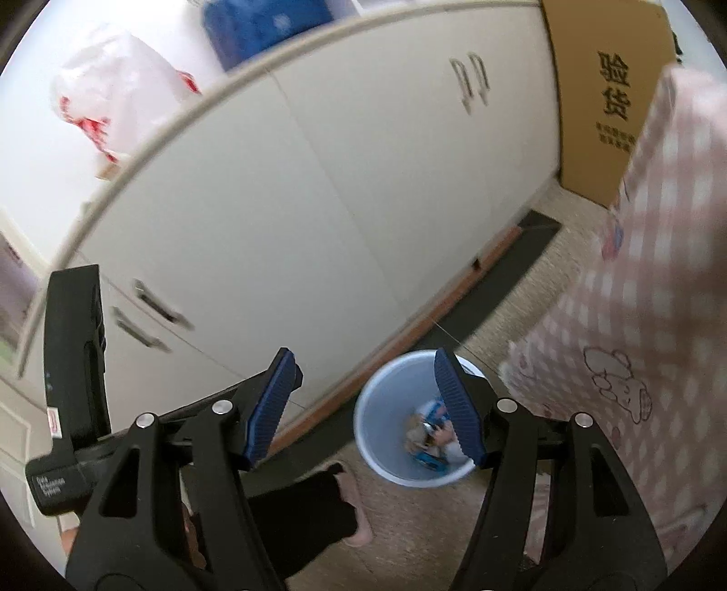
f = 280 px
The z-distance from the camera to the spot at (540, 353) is 22.3 cm.
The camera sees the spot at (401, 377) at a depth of 53.0 cm.
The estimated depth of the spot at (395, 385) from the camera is 53.7 cm.
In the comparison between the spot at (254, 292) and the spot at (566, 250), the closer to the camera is the spot at (254, 292).
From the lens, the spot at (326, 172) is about 42.1 cm away.
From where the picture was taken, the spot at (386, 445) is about 51.2 cm away.
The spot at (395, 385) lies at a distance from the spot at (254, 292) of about 32.6 cm.
